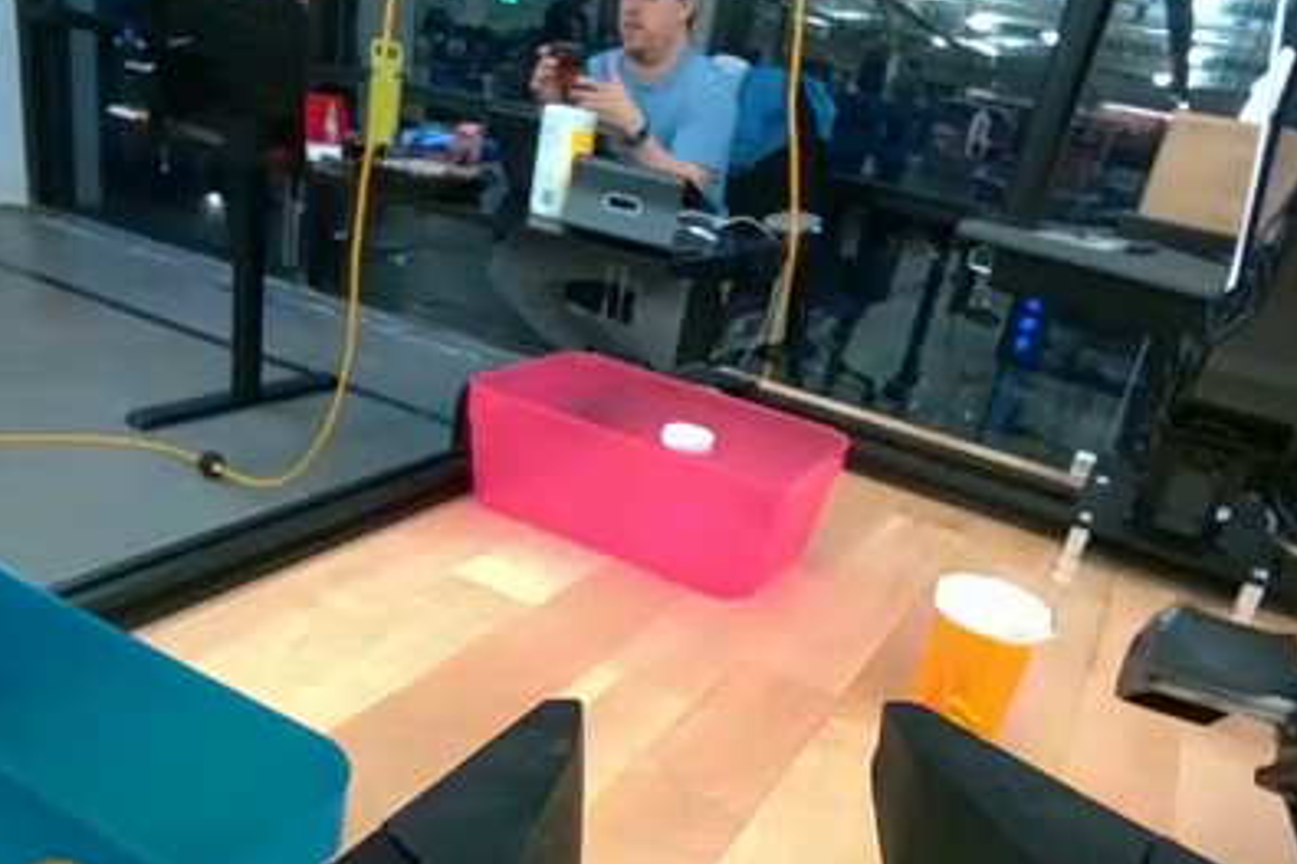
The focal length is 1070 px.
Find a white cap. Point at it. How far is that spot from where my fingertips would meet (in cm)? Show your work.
Where the fingertips would meet: at (732, 764), depth ~ 11.0 cm
White cap: at (986, 602), depth ~ 42.7 cm
Ahead = object depth - fingertip depth = 42.7 - 11.0 = 31.7 cm
Right of the fingertips ~ 13.2 cm
Down from the fingertips ~ -0.9 cm
Straight-line distance = sqrt(ahead**2 + right**2 + down**2) = sqrt(31.7**2 + 13.2**2 + (-0.9)**2) = 34.4 cm
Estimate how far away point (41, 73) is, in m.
4.073
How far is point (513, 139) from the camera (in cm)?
246.4
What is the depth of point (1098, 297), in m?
1.150
